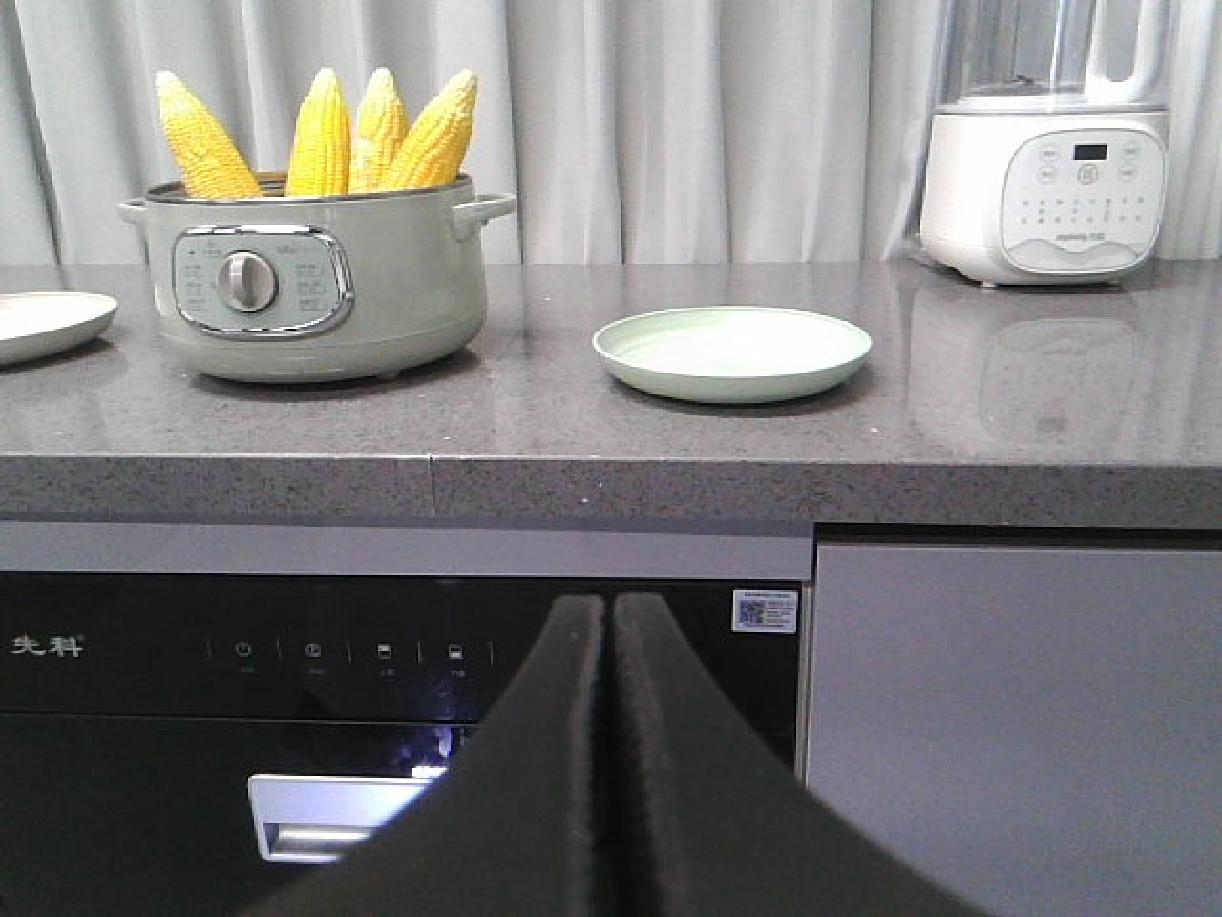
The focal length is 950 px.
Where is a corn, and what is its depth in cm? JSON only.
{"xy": [319, 136], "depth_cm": 78.1}
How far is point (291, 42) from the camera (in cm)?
109.5
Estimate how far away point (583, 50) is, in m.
1.067
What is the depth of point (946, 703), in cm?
59.6
